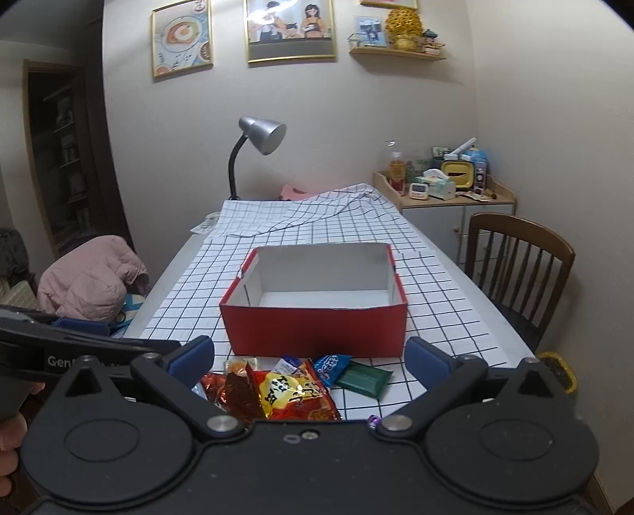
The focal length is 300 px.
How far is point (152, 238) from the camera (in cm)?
138.2
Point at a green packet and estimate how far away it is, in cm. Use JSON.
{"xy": [364, 380], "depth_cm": 40.7}
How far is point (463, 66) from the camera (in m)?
1.100
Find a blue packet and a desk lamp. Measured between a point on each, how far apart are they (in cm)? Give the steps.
Blue packet: at (329, 367), depth ≈ 39.9 cm
Desk lamp: at (265, 134), depth ≈ 96.0 cm
Difference across the image ≈ 64.5 cm
Depth difference = 96.0 - 39.9 = 56.1 cm
Distance = √(difference across the image² + depth difference²) = √(64.5² + 56.1²) = 85.5 cm
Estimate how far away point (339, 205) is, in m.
1.126
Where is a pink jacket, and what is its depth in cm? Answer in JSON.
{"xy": [84, 285], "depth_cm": 92.0}
